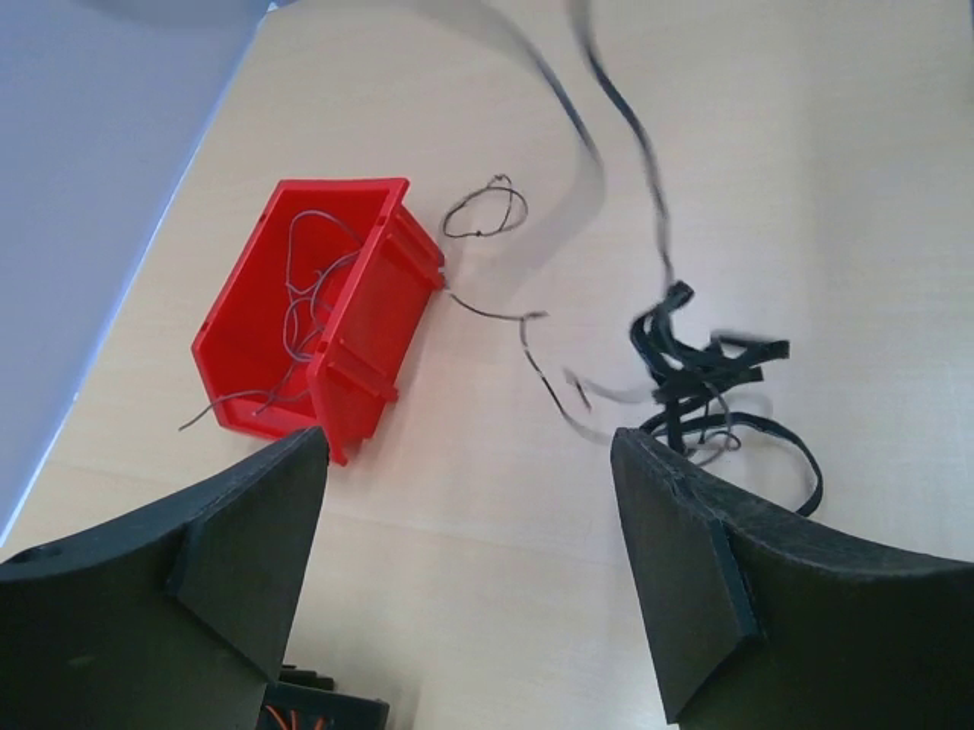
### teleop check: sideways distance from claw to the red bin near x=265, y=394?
6.0 in to the left to line up with the red bin near x=265, y=394.

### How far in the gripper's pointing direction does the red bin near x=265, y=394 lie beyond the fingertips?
6.8 in ahead.

